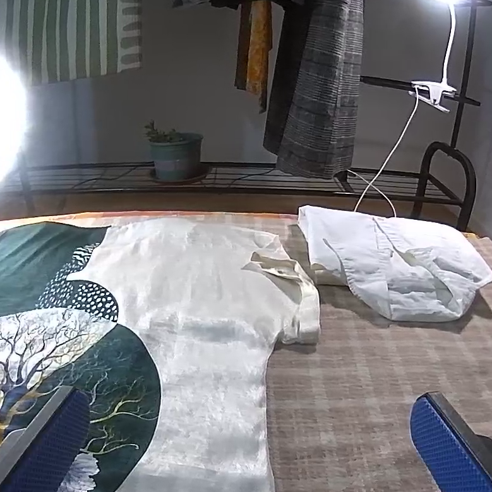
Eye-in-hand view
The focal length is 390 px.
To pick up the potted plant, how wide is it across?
Looks like 13.7 centimetres.

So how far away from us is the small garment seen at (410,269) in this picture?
Roughly 48.4 centimetres.

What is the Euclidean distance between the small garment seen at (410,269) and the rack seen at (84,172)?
104.9 centimetres or so.

